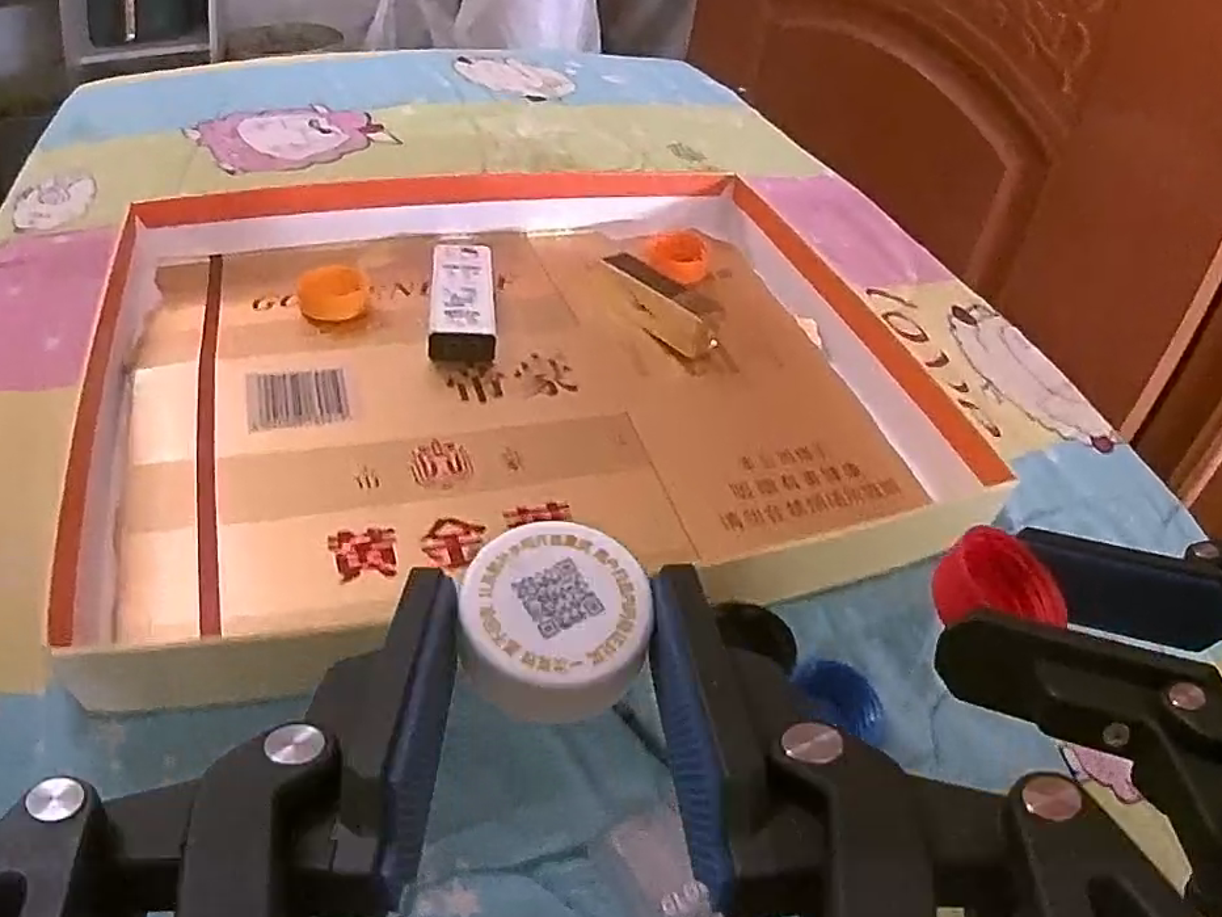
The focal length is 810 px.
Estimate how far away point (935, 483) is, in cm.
28.3
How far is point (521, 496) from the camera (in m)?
0.257
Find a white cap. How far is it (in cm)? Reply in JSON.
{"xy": [552, 598], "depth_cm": 11.6}
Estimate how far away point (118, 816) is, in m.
0.068
